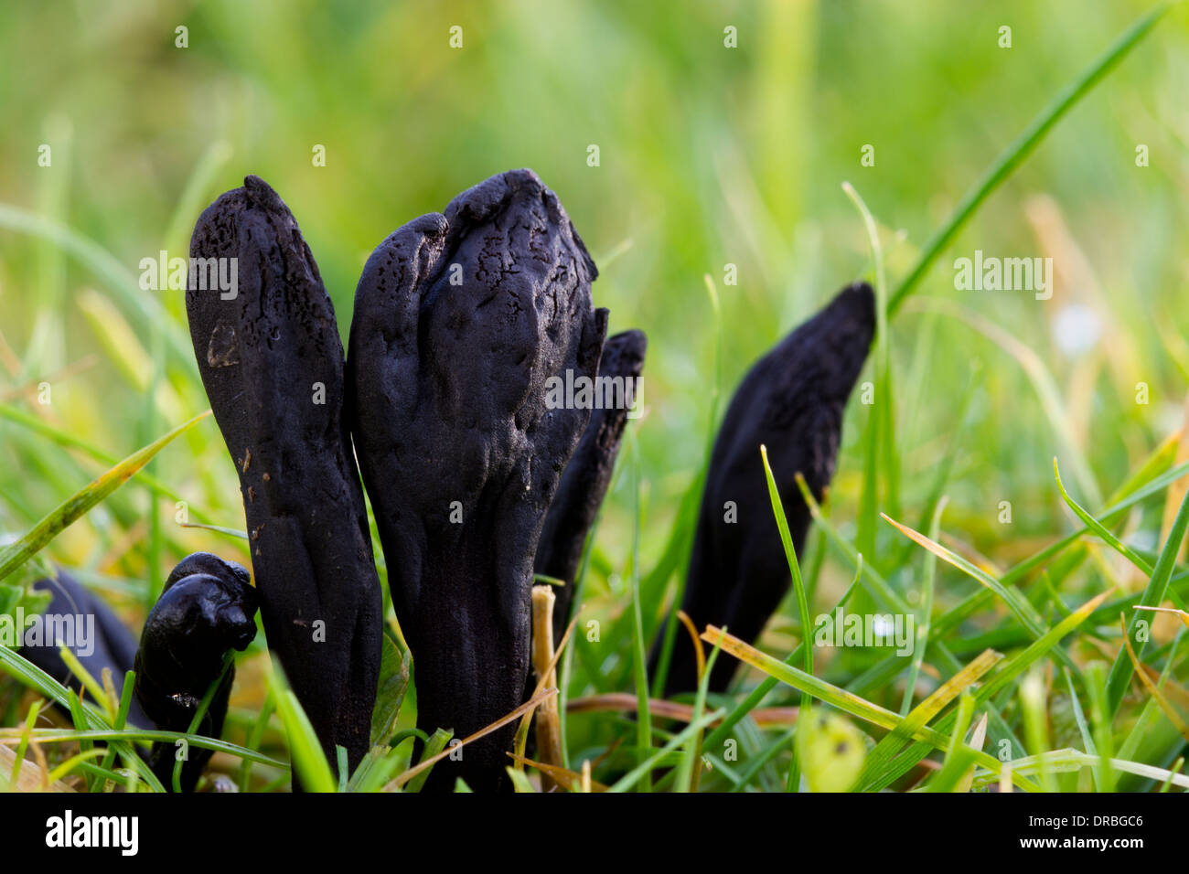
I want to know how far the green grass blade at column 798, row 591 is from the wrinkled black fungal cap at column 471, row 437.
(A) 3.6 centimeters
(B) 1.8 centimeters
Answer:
A
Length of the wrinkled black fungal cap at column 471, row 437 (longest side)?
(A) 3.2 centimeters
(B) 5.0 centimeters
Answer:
B
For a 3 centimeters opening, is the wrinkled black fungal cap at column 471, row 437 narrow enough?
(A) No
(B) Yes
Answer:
B
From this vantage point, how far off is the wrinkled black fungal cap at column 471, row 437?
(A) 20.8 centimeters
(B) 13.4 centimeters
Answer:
B
